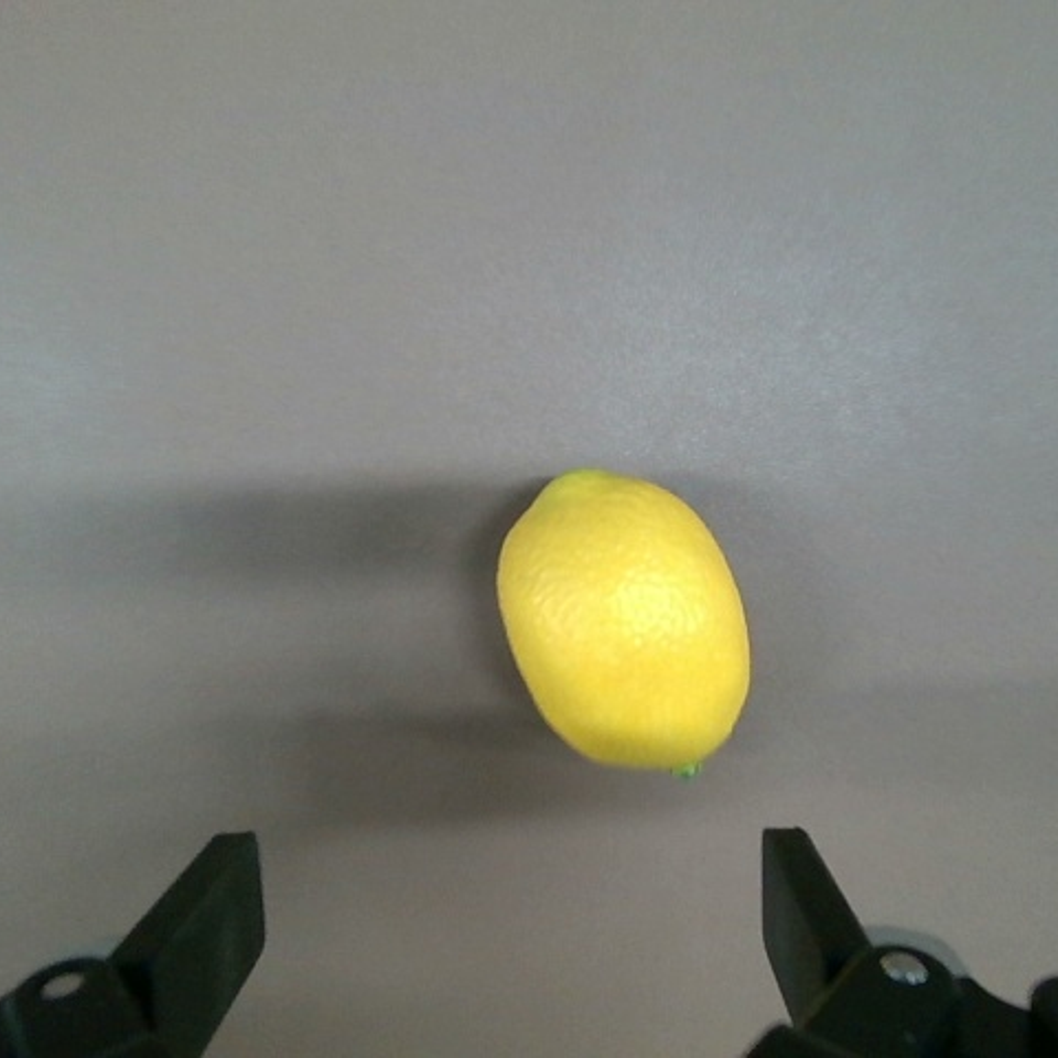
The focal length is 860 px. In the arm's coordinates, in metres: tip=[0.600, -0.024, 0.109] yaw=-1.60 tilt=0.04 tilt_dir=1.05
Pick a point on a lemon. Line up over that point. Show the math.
Lemon: pixel (616, 585)
Where the gripper would land: (535, 727)
Gap right in the image ~ 0.022 m
Gap up in the image ~ 0.042 m
Image right, in the arm's axes = (cos(yaw), sin(yaw)) = (cos(-1.60), sin(-1.60)) = (-0.029, -1.000)
Image up, in the arm's axes = (-sin(yaw), cos(yaw)) = (1.000, -0.029)
Move = gap right * image right + gap up * image up = 0.022 * (-0.029, -1.000) + 0.042 * (1.000, -0.029) = (0.041, -0.023) m
Target = tip + move = (0.600, -0.024) + (0.041, -0.023) = (0.641, -0.047) m
Distance to move = sqrt(0.041**2 + (-0.023)**2) = 0.047 m
Lined up already (within 0.02 m)? 0.047 >= 0.02, so no
